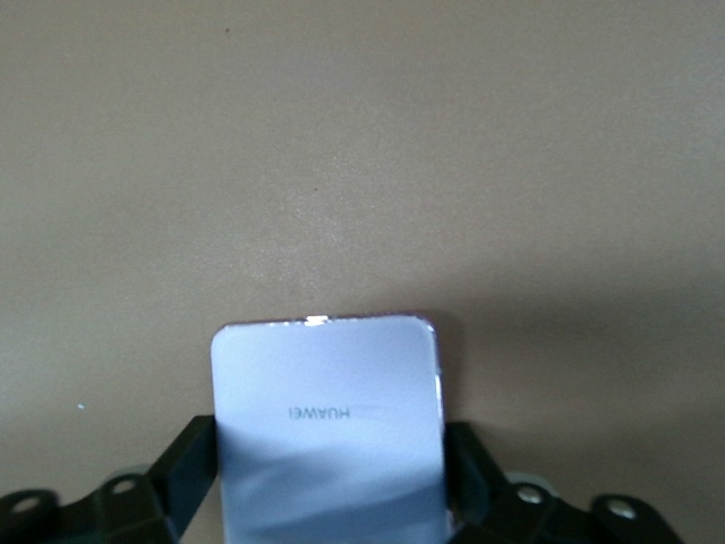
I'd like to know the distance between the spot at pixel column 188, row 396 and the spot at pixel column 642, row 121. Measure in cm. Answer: 18.2 centimetres
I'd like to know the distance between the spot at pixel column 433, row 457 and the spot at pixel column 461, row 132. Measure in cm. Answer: 10.5 centimetres
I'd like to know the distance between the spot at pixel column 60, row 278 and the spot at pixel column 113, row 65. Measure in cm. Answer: 8.7 centimetres
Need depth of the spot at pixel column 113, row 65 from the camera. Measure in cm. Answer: 17.2 centimetres
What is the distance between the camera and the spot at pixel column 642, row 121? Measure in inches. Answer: 5.4 inches
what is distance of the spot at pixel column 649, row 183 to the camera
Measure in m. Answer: 0.137 metres
